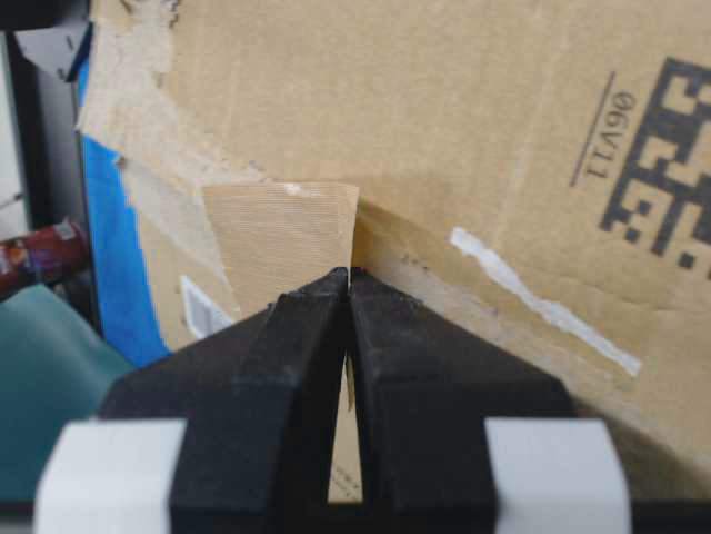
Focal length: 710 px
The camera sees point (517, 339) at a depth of 14.7 cm.
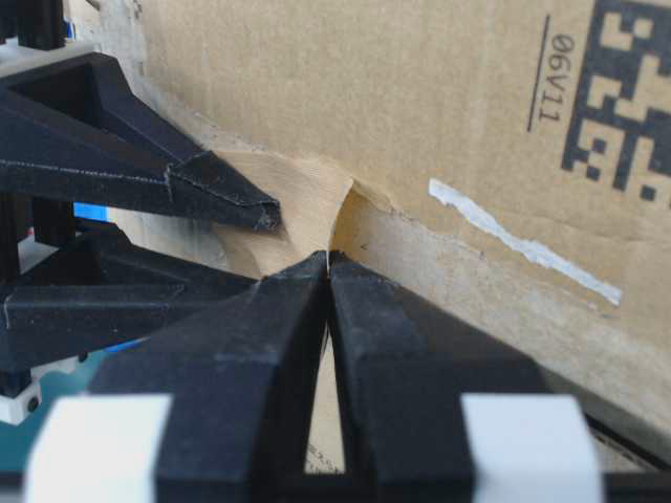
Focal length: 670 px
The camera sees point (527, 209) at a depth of 11.6 cm.
